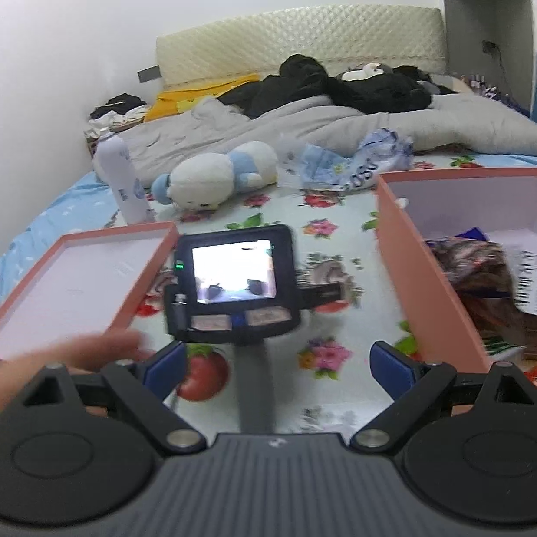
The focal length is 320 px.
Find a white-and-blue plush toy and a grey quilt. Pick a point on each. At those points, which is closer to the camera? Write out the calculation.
White-and-blue plush toy: at (202, 181), depth ≈ 56.8 cm
Grey quilt: at (482, 124), depth ≈ 67.3 cm
Compare the depths: 56.8 < 67.3
Closer: white-and-blue plush toy
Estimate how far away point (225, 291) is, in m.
0.248
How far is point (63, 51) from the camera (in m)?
1.281
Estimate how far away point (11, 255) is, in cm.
65.3
